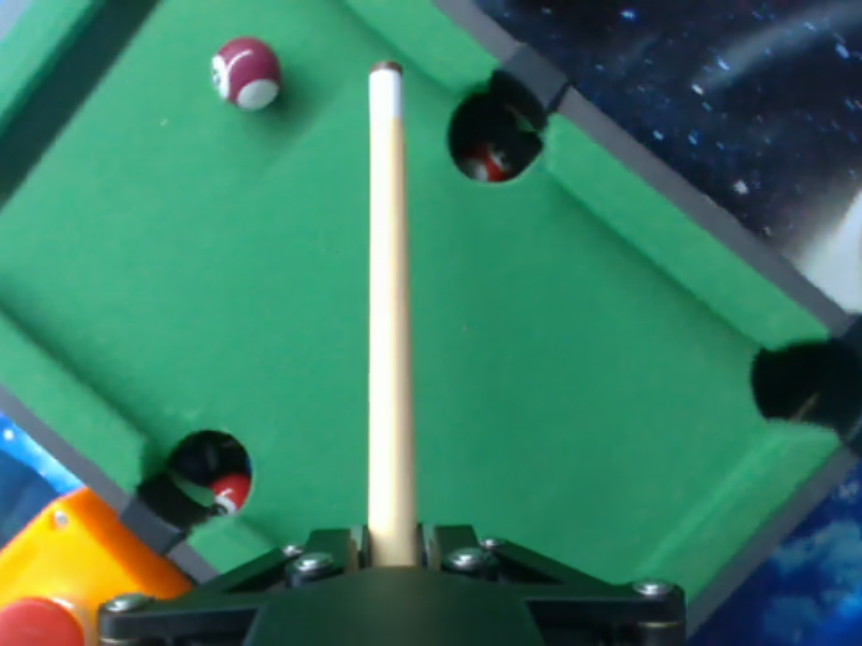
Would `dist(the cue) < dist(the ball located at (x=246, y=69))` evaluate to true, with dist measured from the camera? yes
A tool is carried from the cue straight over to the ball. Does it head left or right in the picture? left
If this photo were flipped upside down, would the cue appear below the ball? no
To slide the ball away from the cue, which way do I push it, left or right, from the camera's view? left
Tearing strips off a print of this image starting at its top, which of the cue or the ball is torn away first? the ball
